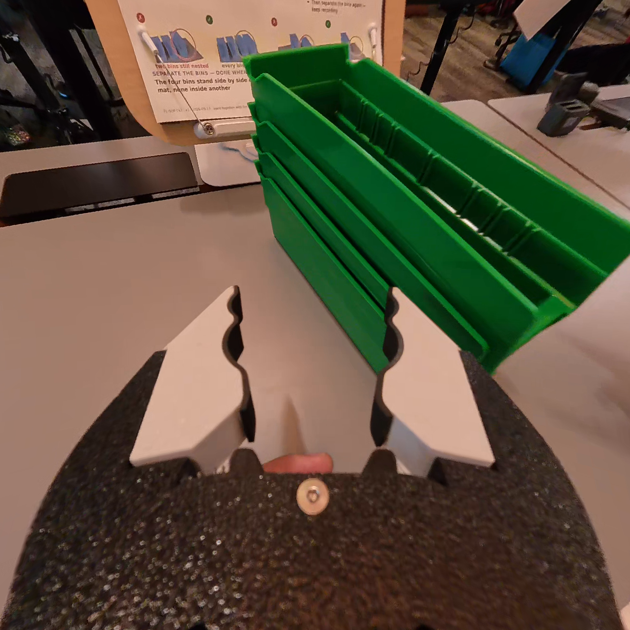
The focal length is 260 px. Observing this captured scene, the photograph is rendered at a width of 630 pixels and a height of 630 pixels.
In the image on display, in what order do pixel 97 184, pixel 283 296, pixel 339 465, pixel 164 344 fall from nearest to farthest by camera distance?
pixel 339 465 < pixel 164 344 < pixel 283 296 < pixel 97 184

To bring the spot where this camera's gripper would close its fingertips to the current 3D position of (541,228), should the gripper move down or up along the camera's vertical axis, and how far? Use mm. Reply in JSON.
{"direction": "up", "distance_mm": 42}

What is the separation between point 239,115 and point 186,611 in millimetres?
392

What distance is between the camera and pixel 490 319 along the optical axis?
0.127 meters

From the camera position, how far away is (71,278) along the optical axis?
1.023 feet

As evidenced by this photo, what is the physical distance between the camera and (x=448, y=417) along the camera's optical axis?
0.069m

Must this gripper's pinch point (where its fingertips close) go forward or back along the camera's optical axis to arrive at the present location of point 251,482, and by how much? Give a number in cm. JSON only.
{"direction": "back", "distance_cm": 10.1}

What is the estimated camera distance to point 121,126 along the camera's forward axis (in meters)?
1.720

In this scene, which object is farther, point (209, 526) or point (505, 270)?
point (505, 270)

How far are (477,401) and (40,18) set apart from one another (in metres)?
0.832

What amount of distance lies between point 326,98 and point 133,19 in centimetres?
19.7

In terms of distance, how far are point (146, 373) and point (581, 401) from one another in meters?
0.404

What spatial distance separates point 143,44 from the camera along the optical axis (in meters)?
0.263

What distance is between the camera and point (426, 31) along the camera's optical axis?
10.539 feet

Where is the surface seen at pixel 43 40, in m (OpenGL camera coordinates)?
(-0.487, 0.492, -0.474)

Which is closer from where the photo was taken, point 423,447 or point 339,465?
point 423,447

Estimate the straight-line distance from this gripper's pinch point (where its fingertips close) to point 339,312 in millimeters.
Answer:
135

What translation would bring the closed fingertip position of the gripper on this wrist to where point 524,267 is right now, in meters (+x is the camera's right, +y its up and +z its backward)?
(0.151, 0.020, -0.037)

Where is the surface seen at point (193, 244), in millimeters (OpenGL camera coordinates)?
(-162, 94, -353)

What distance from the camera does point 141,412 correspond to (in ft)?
0.228

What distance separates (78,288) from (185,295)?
12.1 centimetres

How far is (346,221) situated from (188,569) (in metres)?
0.193

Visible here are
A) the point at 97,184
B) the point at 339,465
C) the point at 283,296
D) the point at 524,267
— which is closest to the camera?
the point at 524,267

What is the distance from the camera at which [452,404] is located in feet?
0.238

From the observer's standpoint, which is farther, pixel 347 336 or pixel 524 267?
pixel 347 336

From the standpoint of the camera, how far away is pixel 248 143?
45.7 cm

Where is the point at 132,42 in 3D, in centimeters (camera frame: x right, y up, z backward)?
(-17.9, 26.8, -25.9)
